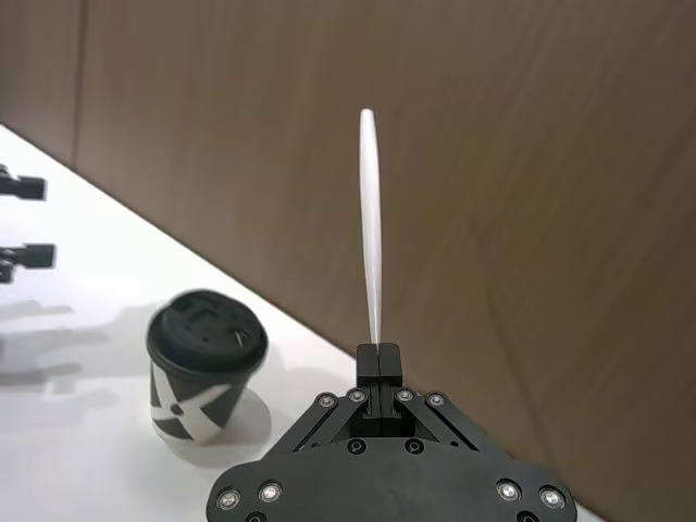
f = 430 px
**Give your best guess for how wide the cup is. [metres] Answer in JSON.**
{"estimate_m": 0.079}

**How far off is the cup from whoever took this picture (metres)? Answer in JSON.**
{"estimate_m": 0.289}

**Determine the length of the cup. [metres] Answer in JSON.**
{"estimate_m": 0.120}

